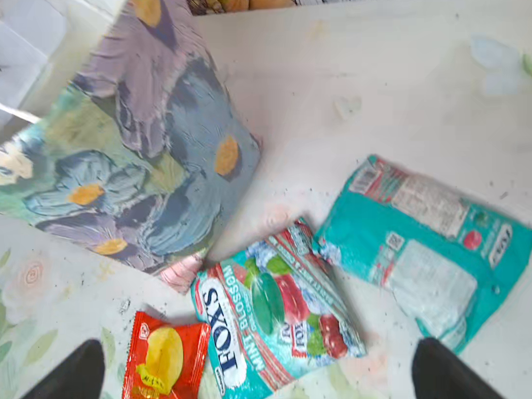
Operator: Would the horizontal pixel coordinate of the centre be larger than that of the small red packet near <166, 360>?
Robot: Yes
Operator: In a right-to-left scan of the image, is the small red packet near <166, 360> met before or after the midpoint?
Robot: After
